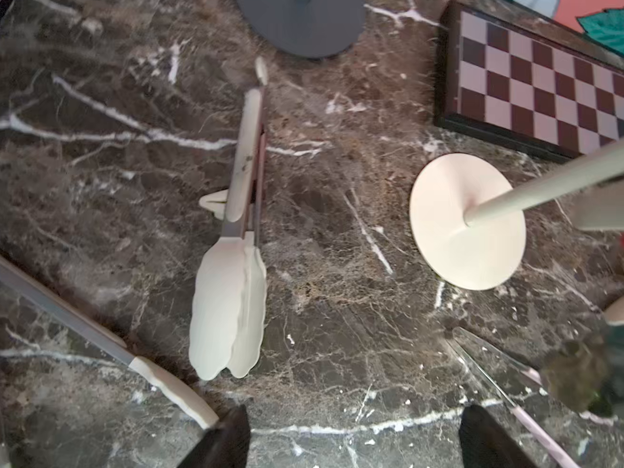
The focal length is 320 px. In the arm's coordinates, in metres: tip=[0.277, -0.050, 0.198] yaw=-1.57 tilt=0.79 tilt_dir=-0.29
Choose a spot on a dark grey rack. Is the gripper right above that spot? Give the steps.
Dark grey rack: at (301, 16)
Where the gripper would land: (289, 367)
Error right in the image ≈ -0.006 m (as if seen from straight overhead; perspective puts the point's pixel right of the landing spot)
Error up in the image ≈ 0.327 m
Image right, in the arm's axes = (cos(yaw), sin(yaw)) = (cos(-1.57), sin(-1.57)) = (0.001, -1.000)
Image up, in the arm's axes = (-sin(yaw), cos(yaw)) = (1.000, 0.001)
Move = error right * image right + error up * image up = -0.006 * (0.001, -1.000) + 0.327 * (1.000, 0.001) = (0.327, 0.006) m
Goal = tip + move = (0.277, -0.050) + (0.327, 0.006) = (0.604, -0.044) m
Length of the move = sqrt(0.327^2 + 0.006^2) = 0.327 m
Lined up (within 0.02 m)? 0.327 >= 0.02, so no
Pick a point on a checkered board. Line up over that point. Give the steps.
Checkered board: at (538, 75)
Where the gripper would land: (289, 367)
Error right in the image ≈ 0.273 m
Error up in the image ≈ 0.301 m
Image right, in the arm's axes = (cos(yaw), sin(yaw)) = (cos(-1.57), sin(-1.57)) = (0.001, -1.000)
Image up, in the arm's axes = (-sin(yaw), cos(yaw)) = (1.000, 0.001)
Move = error right * image right + error up * image up = 0.273 * (0.001, -1.000) + 0.301 * (1.000, 0.001) = (0.301, -0.273) m
Goal = tip + move = (0.277, -0.050) + (0.301, -0.273) = (0.578, -0.323) m
Length of the move = sqrt(0.301^2 + (-0.273)^2) = 0.406 m
Lined up before moving (within 0.02 m)? 0.406 >= 0.02, so no
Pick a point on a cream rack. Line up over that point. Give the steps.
Cream rack: at (467, 221)
Where the gripper would land: (289, 367)
Error right in the image ≈ 0.175 m
Error up in the image ≈ 0.131 m
Image right, in the arm's axes = (cos(yaw), sin(yaw)) = (cos(-1.57), sin(-1.57)) = (0.001, -1.000)
Image up, in the arm's axes = (-sin(yaw), cos(yaw)) = (1.000, 0.001)
Move = error right * image right + error up * image up = 0.175 * (0.001, -1.000) + 0.131 * (1.000, 0.001) = (0.131, -0.175) m
Goal = tip + move = (0.277, -0.050) + (0.131, -0.175) = (0.408, -0.225) m
Length of the move = sqrt(0.131^2 + (-0.175)^2) = 0.219 m
Lined up before moving (within 0.02 m)? 0.219 >= 0.02, so no
